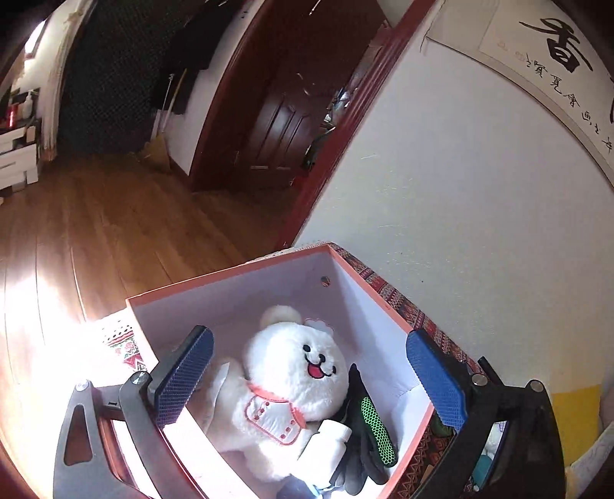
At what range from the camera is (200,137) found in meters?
1.167

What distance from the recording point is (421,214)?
65.2cm

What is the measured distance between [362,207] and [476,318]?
0.535m

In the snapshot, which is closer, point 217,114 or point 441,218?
point 441,218

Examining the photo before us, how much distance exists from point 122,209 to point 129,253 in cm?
34.9

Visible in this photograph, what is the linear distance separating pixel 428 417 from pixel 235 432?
0.231m

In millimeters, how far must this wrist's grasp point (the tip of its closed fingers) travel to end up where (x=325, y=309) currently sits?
304

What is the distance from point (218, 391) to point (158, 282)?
0.742 meters

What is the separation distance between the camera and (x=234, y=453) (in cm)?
17.5

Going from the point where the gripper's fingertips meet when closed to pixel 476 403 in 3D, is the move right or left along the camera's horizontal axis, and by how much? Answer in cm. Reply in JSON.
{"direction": "right", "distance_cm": 5.7}

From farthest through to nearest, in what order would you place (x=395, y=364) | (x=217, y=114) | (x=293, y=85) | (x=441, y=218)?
(x=293, y=85), (x=217, y=114), (x=441, y=218), (x=395, y=364)

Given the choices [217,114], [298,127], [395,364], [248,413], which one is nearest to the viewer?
[248,413]

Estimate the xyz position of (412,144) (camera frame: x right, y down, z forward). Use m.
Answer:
(0.323, -0.347, 0.612)

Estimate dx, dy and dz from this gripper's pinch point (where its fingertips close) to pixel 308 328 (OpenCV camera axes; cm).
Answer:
(0.3, 5.1, 15.1)

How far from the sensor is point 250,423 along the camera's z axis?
0.188 meters

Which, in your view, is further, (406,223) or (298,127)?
(298,127)

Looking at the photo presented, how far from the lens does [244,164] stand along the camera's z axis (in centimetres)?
151.8

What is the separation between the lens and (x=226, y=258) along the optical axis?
105.4 centimetres

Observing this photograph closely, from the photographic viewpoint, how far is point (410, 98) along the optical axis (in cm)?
56.5

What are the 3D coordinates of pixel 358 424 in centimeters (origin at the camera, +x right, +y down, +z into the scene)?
(6.1, 19.6, 22.4)

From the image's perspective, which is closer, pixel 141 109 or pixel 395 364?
pixel 395 364

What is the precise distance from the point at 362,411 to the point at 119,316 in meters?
0.370

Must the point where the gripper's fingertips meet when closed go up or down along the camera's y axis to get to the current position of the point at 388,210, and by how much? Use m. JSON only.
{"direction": "up", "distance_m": 0.186}

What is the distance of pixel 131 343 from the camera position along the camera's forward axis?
9.52 inches

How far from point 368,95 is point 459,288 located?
688 millimetres

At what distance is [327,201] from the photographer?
832mm

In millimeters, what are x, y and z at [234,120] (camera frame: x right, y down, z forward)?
(-429, -823, 1190)
